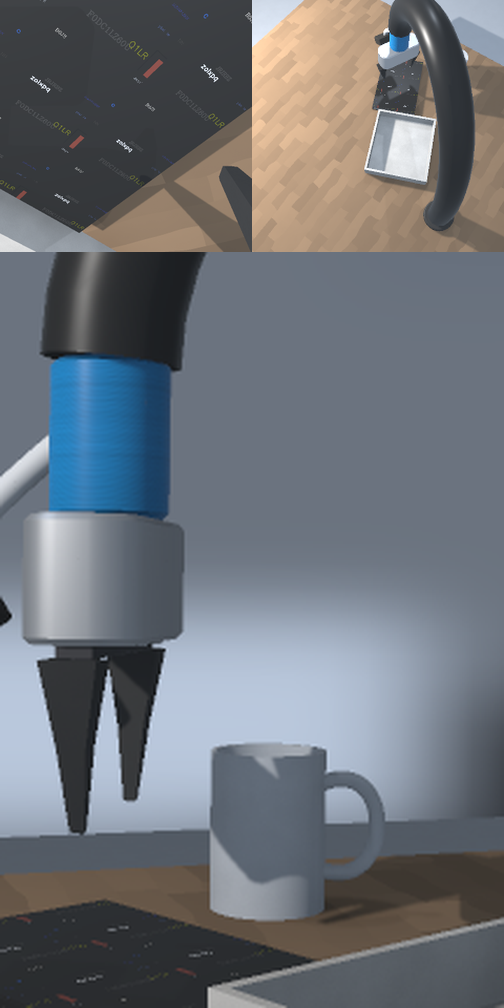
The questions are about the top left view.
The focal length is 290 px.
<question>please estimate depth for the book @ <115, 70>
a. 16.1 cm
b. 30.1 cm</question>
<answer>a. 16.1 cm</answer>
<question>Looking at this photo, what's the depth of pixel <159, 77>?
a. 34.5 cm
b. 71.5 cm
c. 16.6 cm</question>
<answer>c. 16.6 cm</answer>
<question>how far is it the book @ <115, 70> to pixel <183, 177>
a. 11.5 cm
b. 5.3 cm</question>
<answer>a. 11.5 cm</answer>
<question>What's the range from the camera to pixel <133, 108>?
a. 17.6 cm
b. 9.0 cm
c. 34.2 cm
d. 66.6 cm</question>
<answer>a. 17.6 cm</answer>
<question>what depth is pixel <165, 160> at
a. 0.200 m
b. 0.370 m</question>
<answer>a. 0.200 m</answer>
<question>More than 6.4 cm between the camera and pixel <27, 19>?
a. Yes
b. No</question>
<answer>a. Yes</answer>
